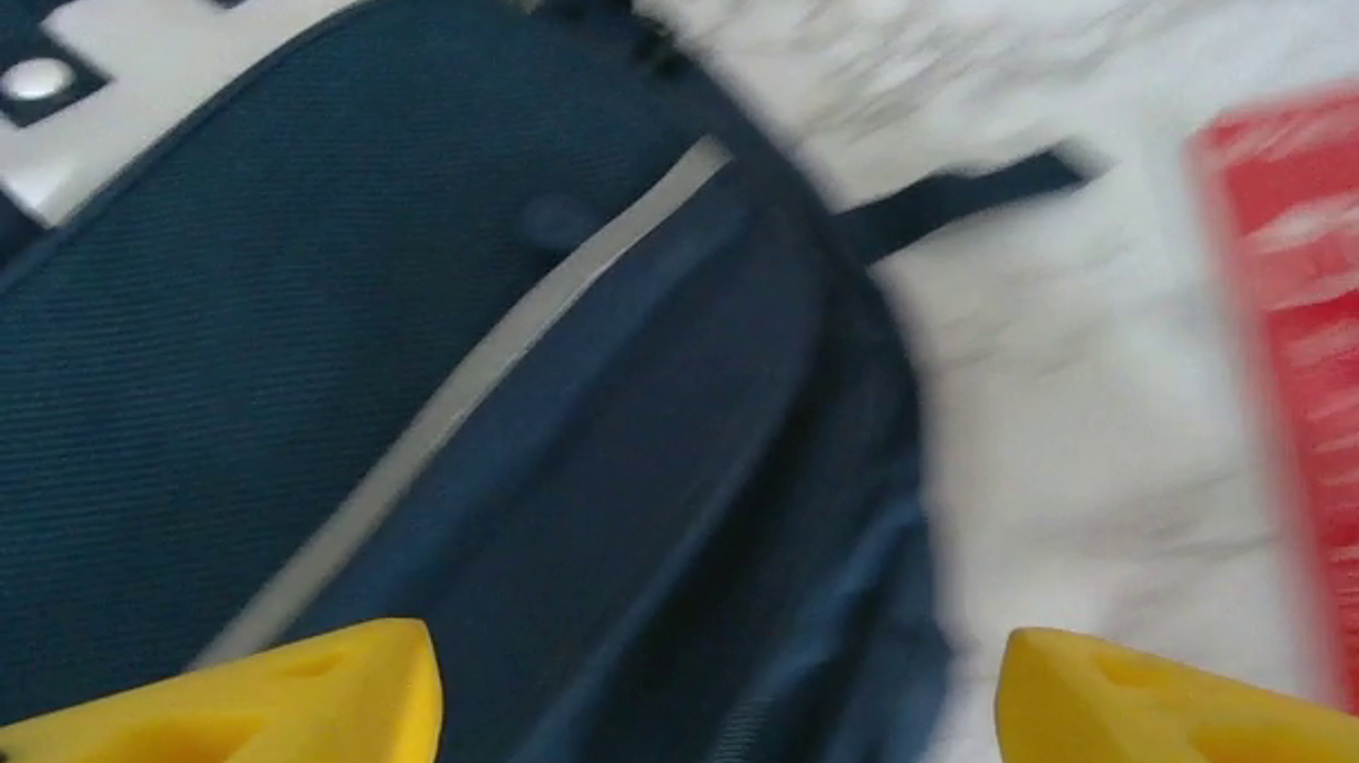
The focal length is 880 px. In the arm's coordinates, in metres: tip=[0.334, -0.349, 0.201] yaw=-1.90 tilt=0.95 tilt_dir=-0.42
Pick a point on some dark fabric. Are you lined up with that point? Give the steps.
Dark fabric: at (494, 429)
Spot straight below the gripper: (664, 731)
Error right in the picture ≈ -0.038 m
Error up in the picture ≈ 0.057 m
Picture right, in the arm's axes = (cos(yaw), sin(yaw)) = (cos(-1.90), sin(-1.90)) = (-0.323, -0.946)
Picture up, in the arm's axes = (-sin(yaw), cos(yaw)) = (0.946, -0.323)
Move = error right × picture right + error up × picture up = -0.038 × (-0.323, -0.946) + 0.057 × (0.946, -0.323) = (0.066, 0.018) m
New position = tip + move = (0.334, -0.349) + (0.066, 0.018) = (0.400, -0.331) m
Distance to move = √(0.066² + 0.018²) = 0.068 m
Lined up (within 0.02 m)? 0.068 ≥ 0.02, so no
